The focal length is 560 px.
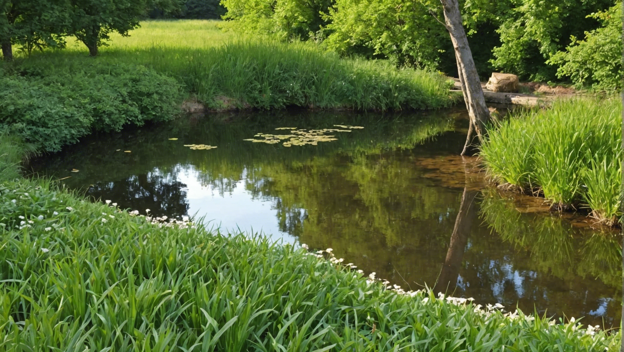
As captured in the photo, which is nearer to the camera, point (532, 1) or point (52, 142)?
point (52, 142)

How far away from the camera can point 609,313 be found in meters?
4.36

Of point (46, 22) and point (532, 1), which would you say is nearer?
point (46, 22)

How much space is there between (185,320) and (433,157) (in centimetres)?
774

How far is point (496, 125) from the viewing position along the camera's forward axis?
8.90 meters

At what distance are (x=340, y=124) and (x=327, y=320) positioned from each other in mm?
10243

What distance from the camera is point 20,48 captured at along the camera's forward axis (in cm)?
1438

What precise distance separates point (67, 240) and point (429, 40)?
16831 millimetres

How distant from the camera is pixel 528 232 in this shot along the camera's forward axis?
620 centimetres

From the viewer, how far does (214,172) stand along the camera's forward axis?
29.1 ft

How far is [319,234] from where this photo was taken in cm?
604

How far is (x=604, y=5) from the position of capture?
16.8 metres

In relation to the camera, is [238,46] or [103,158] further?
[238,46]

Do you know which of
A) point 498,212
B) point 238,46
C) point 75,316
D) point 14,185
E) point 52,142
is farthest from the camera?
point 238,46

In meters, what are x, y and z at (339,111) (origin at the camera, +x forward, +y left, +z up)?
(14.79, -0.72, 1.71)

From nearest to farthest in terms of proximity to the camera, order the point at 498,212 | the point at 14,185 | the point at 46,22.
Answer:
1. the point at 14,185
2. the point at 498,212
3. the point at 46,22

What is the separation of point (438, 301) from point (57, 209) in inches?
115

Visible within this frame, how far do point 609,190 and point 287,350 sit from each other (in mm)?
5086

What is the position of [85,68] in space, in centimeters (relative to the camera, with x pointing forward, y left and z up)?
(1191, 484, 230)

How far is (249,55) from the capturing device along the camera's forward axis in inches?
583

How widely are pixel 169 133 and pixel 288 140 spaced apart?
252cm

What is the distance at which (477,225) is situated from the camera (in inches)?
257

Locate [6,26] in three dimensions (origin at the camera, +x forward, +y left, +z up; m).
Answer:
(11.75, 6.45, 3.16)
